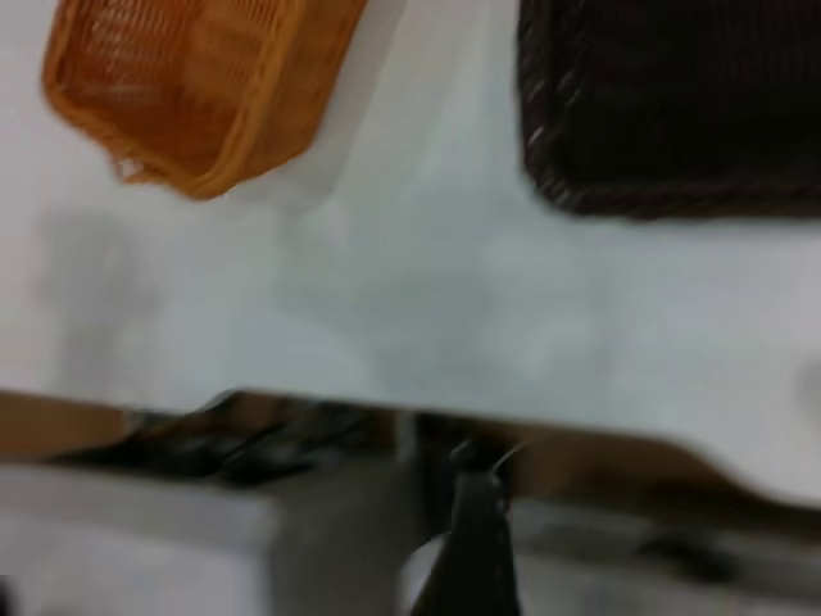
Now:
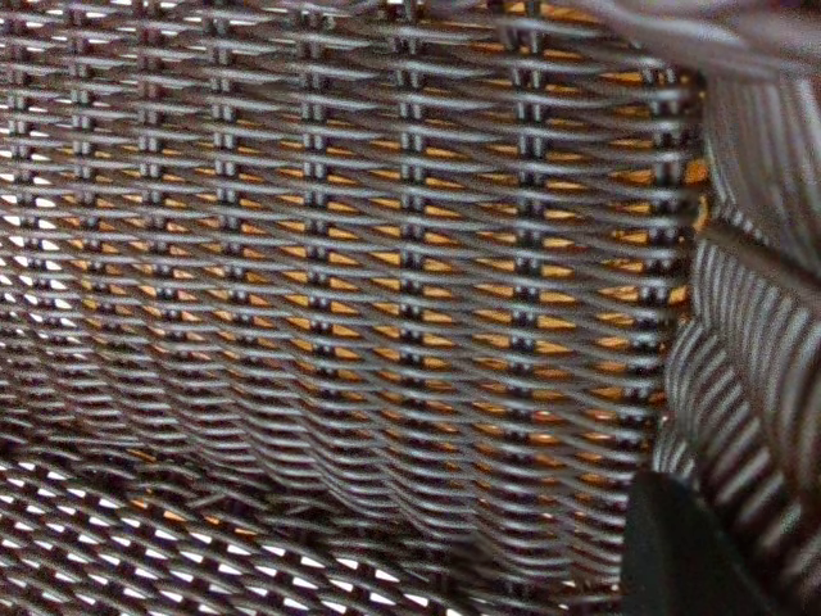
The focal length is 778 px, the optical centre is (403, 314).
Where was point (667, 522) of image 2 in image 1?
on the gripper
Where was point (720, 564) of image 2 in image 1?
on the gripper
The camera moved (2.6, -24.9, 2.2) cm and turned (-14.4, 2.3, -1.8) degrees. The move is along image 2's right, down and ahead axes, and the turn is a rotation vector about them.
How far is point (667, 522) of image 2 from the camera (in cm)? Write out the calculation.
In image 1: it moves with the camera, so can't triangulate
Depth by eye ≈ 10.5 cm
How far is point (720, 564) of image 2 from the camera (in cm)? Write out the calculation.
In image 1: it moves with the camera, so can't triangulate
Depth by eye ≈ 9.6 cm
